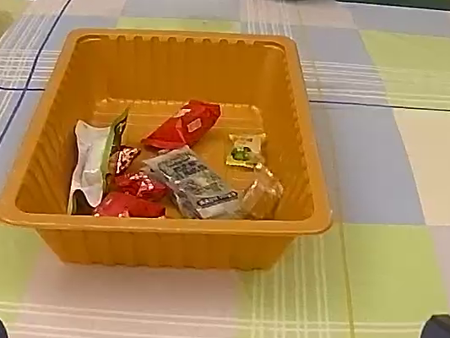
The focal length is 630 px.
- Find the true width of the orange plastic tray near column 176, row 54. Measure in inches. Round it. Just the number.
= 8
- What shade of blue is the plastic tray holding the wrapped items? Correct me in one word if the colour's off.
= Orange
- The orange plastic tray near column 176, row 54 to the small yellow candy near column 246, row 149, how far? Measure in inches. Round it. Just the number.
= 5
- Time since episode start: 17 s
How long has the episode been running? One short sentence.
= The episode has been running for 17 s.
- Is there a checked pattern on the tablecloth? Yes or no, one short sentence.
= Yes, the tablecloth has a checked pattern.
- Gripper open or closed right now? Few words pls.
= Open, tips far apart
